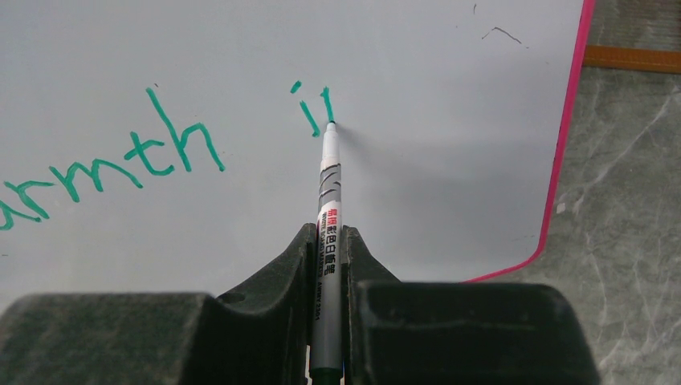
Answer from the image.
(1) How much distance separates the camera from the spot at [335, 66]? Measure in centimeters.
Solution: 16.8 centimeters.
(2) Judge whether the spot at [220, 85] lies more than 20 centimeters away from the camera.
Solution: No.
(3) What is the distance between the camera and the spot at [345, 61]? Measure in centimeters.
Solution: 16.7 centimeters.
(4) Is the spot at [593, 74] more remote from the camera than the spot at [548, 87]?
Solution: Yes.
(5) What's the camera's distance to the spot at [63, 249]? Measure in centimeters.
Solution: 21.3 centimeters.
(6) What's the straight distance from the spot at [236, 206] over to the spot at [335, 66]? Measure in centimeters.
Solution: 10.3 centimeters.
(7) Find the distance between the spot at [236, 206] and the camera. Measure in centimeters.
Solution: 21.3 centimeters.
